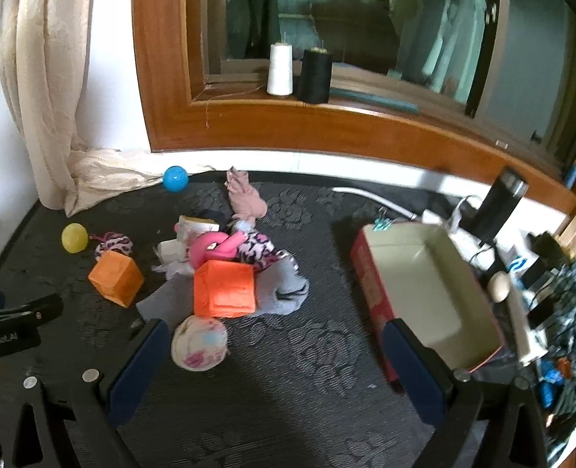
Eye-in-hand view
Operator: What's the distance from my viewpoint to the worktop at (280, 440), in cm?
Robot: 20.7 centimeters
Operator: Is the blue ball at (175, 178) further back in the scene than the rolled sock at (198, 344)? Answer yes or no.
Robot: yes
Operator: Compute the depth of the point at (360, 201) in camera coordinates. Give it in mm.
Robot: 500 millimeters
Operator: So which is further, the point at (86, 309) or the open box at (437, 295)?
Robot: the open box at (437, 295)
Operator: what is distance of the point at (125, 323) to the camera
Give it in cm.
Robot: 28.0 centimeters
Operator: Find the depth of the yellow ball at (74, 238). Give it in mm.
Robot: 324 millimeters
